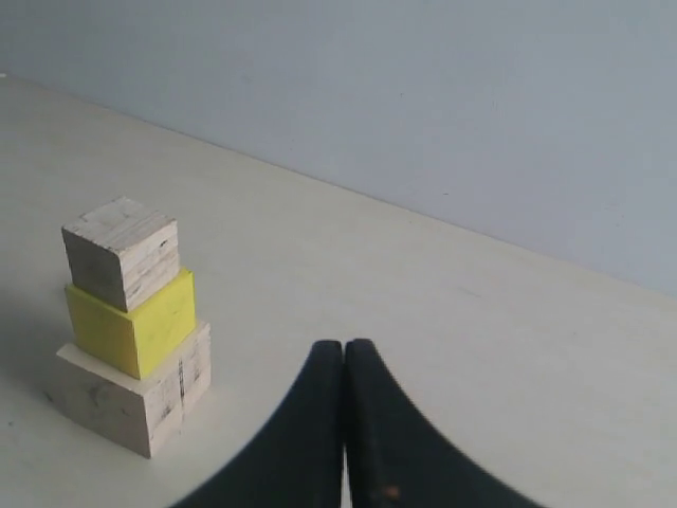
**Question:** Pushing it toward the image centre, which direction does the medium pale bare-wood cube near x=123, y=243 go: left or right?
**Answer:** right

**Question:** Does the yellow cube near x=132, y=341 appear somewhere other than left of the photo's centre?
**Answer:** no

